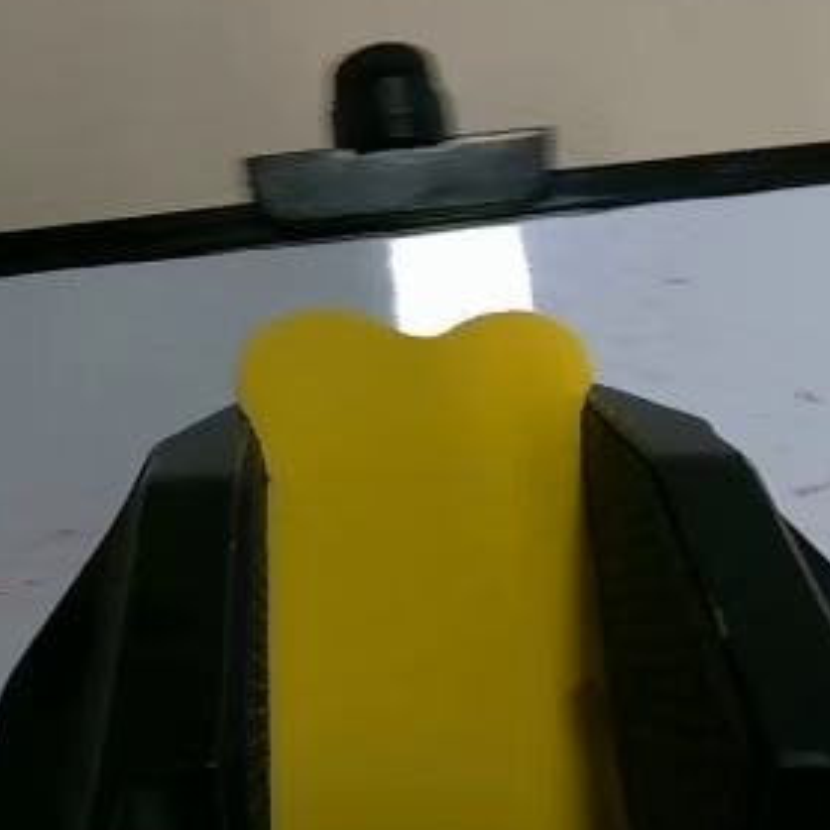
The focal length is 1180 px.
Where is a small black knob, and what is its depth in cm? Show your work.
Location: (388, 102)
Edges: (334, 96), (441, 96)
Span in the image = 441 - 334 = 107 px
Actual span ≈ 1.2 cm
Depth = focal length · actual span / span in the image = 1180 · 1.2 / 107 = 13.2 cm
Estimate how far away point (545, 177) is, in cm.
12.7
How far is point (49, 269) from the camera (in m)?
0.123
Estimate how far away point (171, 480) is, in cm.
8.4
